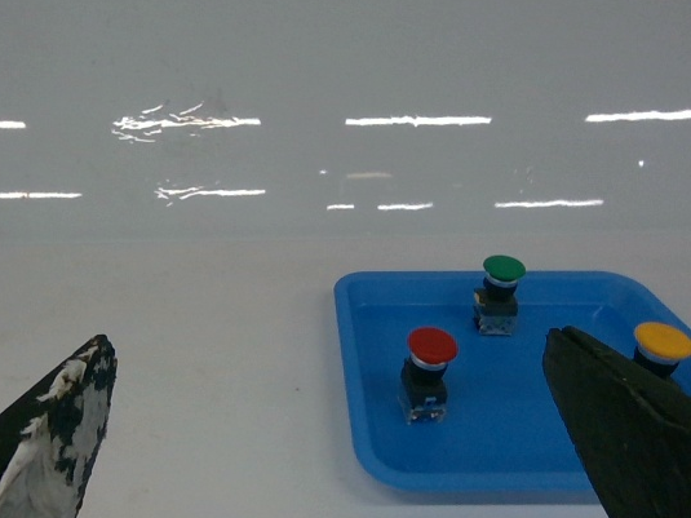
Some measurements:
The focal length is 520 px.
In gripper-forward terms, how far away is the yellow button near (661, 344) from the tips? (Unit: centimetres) Around 22.2 centimetres
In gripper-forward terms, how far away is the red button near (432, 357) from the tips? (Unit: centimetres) Around 20.9 centimetres
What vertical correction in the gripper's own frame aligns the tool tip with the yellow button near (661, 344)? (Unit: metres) 0.212 metres down
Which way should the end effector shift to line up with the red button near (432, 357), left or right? Right
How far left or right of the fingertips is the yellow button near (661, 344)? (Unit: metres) 0.282 metres to the right
